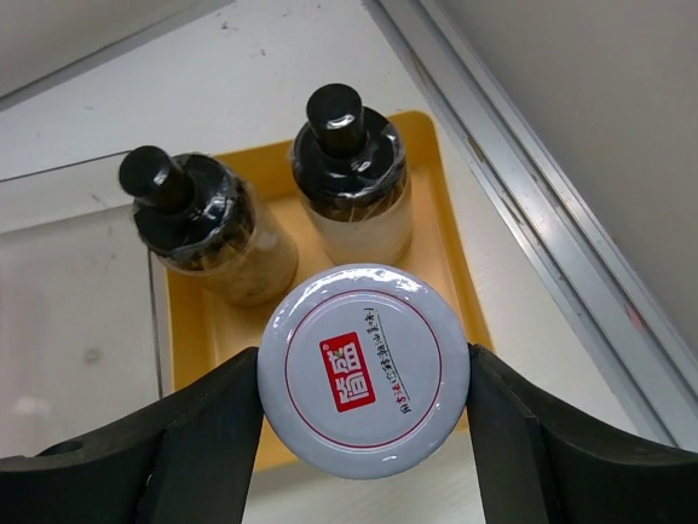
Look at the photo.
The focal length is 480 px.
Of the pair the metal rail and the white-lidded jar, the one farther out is the metal rail.
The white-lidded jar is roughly 5.9 cm across.
